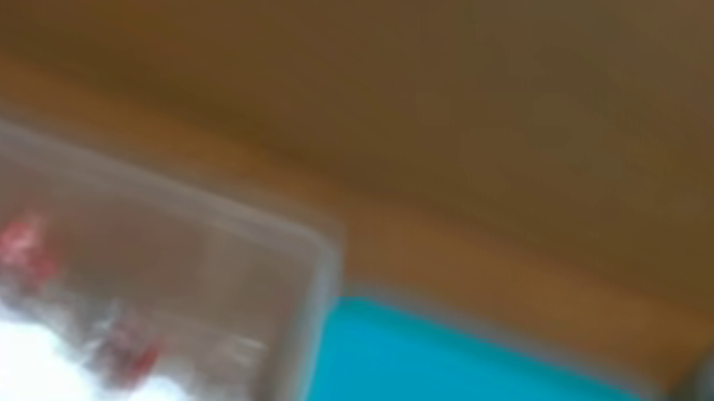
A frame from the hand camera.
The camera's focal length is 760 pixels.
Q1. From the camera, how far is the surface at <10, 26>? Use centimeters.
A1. roughly 68.2 centimeters

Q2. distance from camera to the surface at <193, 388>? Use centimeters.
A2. roughly 46.5 centimeters

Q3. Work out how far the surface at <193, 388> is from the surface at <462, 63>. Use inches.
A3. roughly 13.4 inches

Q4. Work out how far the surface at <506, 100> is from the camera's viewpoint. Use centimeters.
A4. roughly 64.3 centimeters

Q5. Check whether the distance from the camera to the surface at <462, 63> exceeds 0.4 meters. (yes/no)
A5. yes

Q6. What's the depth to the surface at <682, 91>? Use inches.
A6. roughly 24.1 inches

